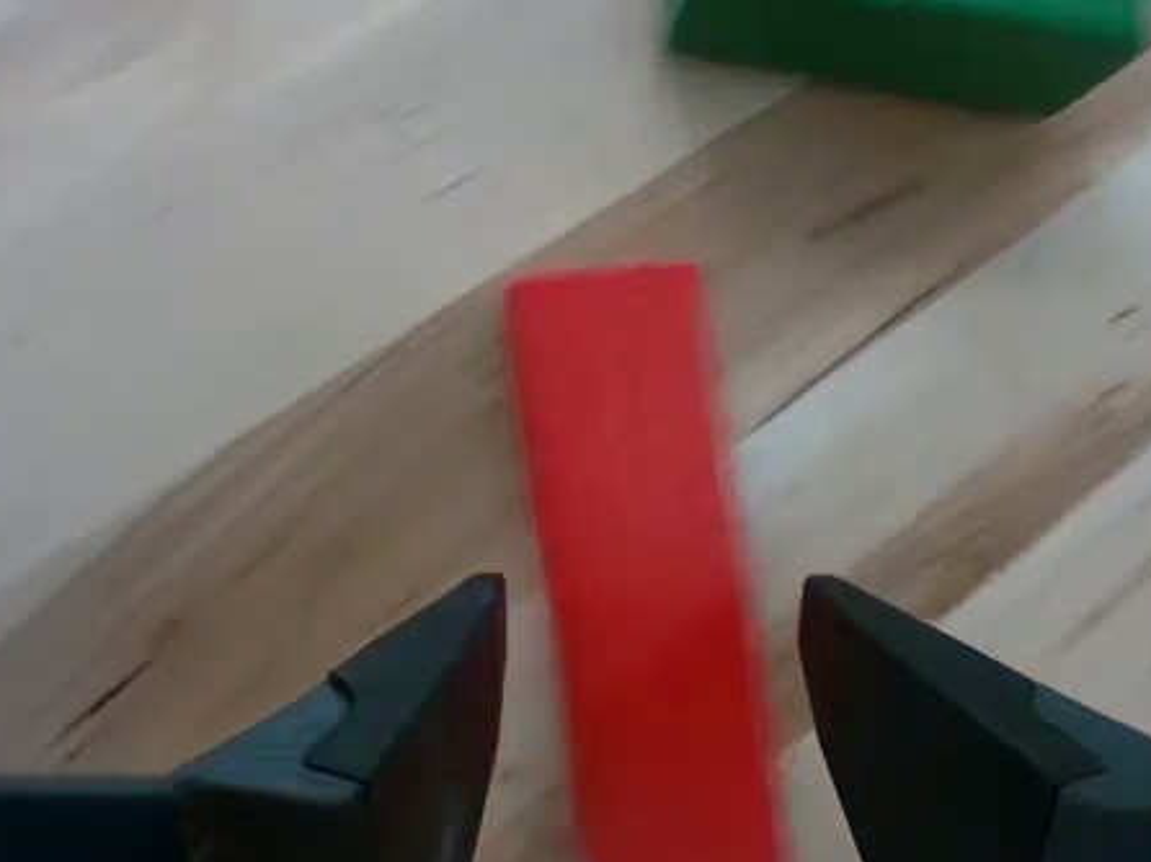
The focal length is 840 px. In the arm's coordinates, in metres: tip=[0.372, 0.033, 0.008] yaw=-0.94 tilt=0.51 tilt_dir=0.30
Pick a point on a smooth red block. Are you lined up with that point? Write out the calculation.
Smooth red block: at (638, 581)
Going straight down, the gripper lands at: (656, 616)
Gap right in the image ~ -0.003 m
Gap up in the image ~ 0.005 m
Image right, in the arm's axes = (cos(yaw), sin(yaw)) = (cos(-0.94), sin(-0.94)) = (0.590, -0.808)
Image up, in the arm's axes = (-sin(yaw), cos(yaw)) = (0.808, 0.590)
Move = gap right * image right + gap up * image up = -0.003 * (0.590, -0.808) + 0.005 * (0.808, 0.590) = (0.002, 0.005) m
Goal = tip + move = (0.372, 0.033) + (0.002, 0.005) = (0.374, 0.038) m
Distance to move = sqrt(0.002**2 + 0.005**2) = 0.005 m
Lined up (within 0.02 m)? 0.005 < 0.02, so yes
